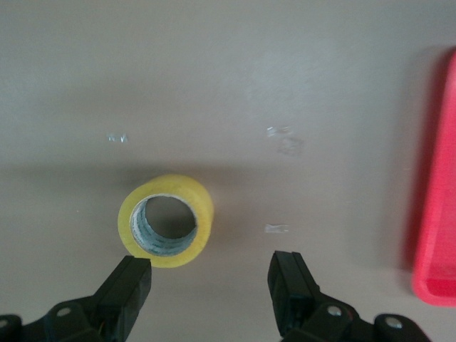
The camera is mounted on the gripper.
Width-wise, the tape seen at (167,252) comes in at eleven centimetres.
